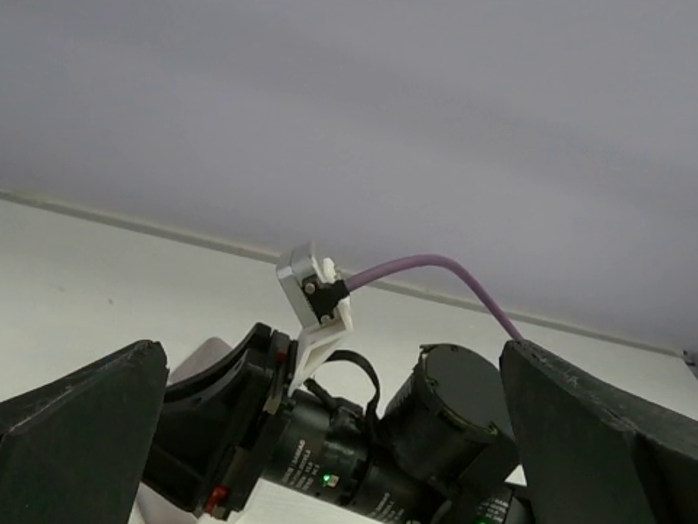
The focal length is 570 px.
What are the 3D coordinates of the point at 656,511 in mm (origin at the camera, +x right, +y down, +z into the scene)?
(41, 34, 74)

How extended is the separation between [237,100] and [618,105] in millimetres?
481

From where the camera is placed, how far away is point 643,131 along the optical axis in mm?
755

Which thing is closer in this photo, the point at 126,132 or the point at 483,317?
the point at 126,132

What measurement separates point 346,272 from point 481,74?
0.33 m

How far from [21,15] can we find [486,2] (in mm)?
505

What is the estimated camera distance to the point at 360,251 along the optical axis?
831 millimetres

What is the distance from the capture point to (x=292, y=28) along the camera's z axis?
25.40 inches

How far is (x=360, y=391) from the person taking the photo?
637 mm

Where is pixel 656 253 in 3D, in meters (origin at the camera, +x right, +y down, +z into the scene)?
(0.482, -0.013, 0.881)

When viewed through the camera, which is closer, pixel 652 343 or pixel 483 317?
pixel 483 317

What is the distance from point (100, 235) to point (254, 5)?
32.4 centimetres

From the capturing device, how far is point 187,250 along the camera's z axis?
2.389ft

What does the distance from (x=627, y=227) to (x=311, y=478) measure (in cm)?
71.9

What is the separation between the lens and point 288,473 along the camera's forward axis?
11.73 inches

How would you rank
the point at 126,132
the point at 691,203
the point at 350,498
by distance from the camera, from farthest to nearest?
the point at 691,203 → the point at 126,132 → the point at 350,498

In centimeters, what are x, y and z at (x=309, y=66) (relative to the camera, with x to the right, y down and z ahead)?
(-4.6, -22.7, 67.1)

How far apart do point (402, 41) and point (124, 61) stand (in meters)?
0.32

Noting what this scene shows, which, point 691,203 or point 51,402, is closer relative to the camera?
point 51,402

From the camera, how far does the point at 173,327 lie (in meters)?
0.61

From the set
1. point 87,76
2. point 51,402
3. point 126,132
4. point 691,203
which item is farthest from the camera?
point 691,203

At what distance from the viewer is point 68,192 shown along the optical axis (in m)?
0.74

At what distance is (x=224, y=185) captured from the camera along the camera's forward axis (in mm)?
749
